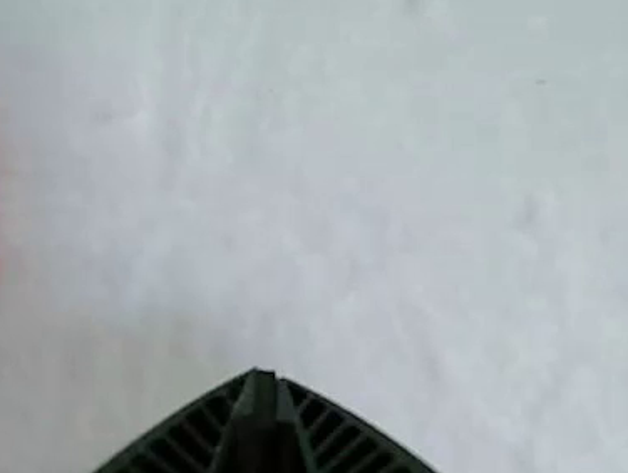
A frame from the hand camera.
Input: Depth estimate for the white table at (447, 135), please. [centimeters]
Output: 17.6 cm.
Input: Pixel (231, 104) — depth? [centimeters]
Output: 18.1 cm.
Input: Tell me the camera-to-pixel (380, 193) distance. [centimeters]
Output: 17.2 cm.
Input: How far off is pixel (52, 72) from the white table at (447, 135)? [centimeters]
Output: 9.6 cm.
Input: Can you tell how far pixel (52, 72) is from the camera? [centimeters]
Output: 18.7 cm.
